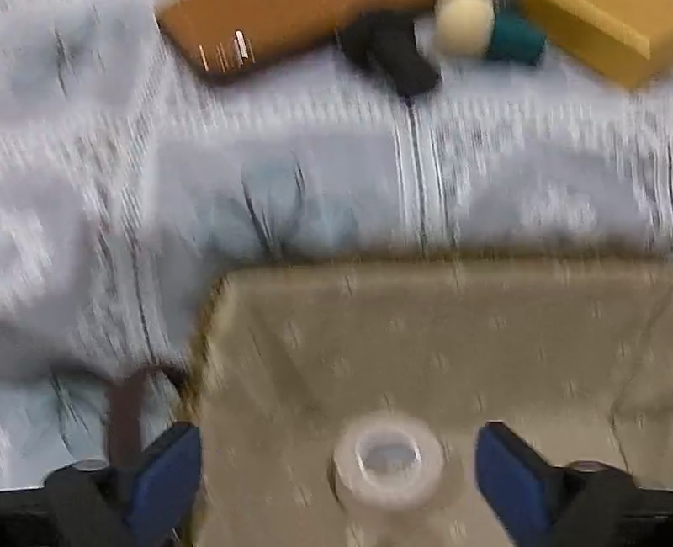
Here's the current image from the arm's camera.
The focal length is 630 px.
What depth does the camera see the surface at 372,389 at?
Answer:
28.7 centimeters
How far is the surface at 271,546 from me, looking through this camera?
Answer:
23.9 centimeters
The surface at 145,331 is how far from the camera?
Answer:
26.8 centimeters
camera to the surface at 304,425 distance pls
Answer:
28.9 centimeters
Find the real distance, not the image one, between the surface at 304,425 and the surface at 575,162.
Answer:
17.4 centimeters
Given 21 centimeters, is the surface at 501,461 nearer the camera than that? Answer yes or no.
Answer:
yes
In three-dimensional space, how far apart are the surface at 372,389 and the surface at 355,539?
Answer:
7.0 centimeters
